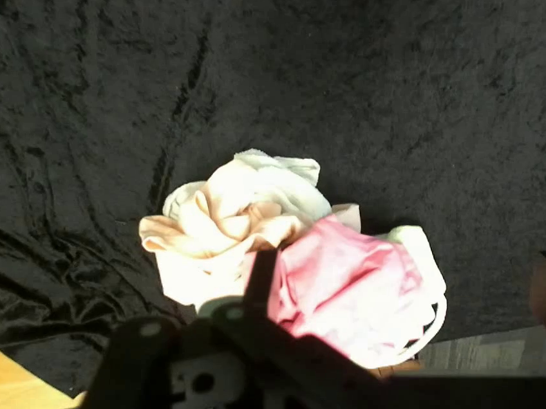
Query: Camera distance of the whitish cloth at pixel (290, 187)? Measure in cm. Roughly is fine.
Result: roughly 57 centimeters
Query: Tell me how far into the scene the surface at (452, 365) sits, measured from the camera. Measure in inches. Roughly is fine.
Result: roughly 83 inches
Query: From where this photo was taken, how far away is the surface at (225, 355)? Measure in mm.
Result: roughly 111 millimeters
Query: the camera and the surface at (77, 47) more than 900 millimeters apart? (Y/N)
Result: N
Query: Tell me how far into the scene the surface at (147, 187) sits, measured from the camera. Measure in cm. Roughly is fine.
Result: roughly 61 centimeters
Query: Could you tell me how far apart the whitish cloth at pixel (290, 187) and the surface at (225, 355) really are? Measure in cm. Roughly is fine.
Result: roughly 46 centimeters
